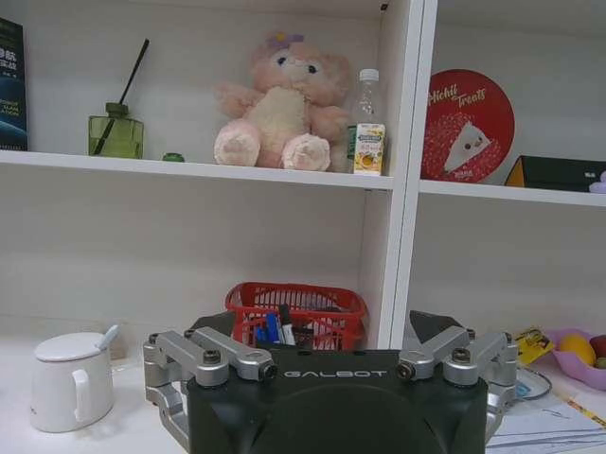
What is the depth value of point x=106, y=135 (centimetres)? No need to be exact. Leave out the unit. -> 72
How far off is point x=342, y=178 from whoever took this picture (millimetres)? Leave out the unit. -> 534
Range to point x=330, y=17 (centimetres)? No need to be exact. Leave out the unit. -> 73
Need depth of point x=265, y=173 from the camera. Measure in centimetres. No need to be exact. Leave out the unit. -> 53
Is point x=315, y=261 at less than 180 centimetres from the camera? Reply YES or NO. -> YES.
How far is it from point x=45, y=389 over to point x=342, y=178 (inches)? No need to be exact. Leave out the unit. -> 18
